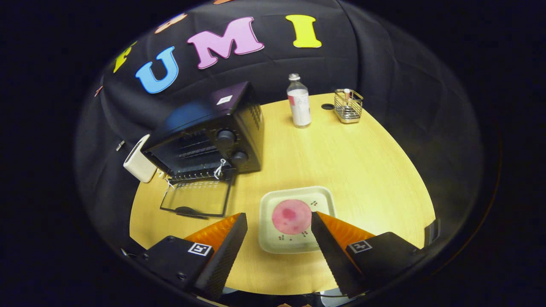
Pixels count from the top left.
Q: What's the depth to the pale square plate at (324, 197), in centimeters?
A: The camera is 27.9 cm from the pale square plate at (324, 197).
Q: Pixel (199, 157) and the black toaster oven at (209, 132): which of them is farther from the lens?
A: Pixel (199, 157) is deeper.
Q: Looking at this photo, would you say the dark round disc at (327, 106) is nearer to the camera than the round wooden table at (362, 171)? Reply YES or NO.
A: NO
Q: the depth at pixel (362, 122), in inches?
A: Depth: 16.0 in.
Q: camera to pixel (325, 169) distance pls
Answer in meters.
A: 0.328 m from the camera.
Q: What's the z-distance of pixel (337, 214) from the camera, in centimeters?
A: About 24.6 cm.
